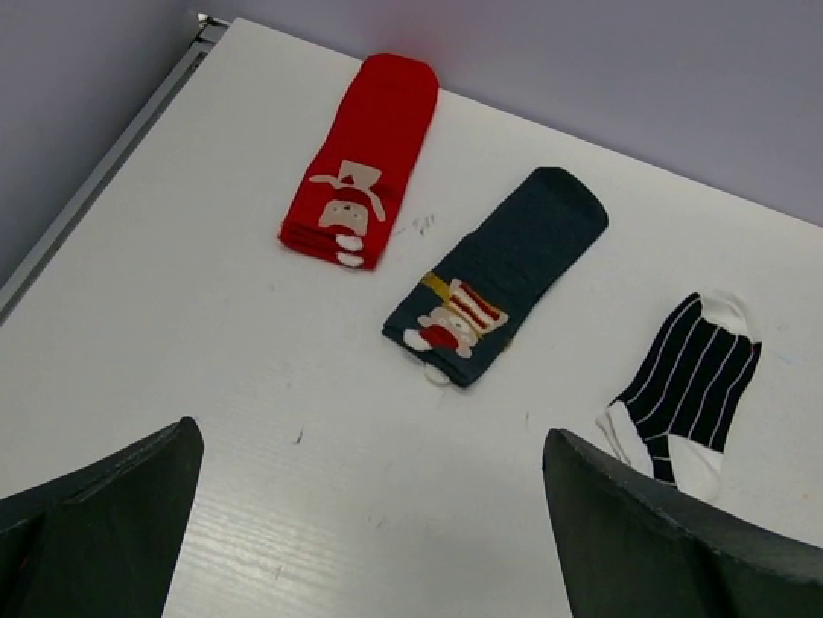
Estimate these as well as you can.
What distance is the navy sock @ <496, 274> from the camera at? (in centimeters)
Along the camera's viewing axis, the navy sock @ <496, 274> is 47.8 cm out.
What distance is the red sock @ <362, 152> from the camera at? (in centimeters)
Along the camera's viewing axis, the red sock @ <362, 152> is 51.4 cm out.
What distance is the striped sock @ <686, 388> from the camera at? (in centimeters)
Along the camera's viewing axis, the striped sock @ <686, 388> is 46.1 cm out.
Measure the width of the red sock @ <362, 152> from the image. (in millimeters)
Measured across, the red sock @ <362, 152> comes to 81 mm.
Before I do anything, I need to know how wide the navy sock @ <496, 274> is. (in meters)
The navy sock @ <496, 274> is roughly 0.080 m across.
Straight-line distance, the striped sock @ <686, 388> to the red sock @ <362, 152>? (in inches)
Going straight from the striped sock @ <686, 388> to the red sock @ <362, 152> covers 13.0 in.
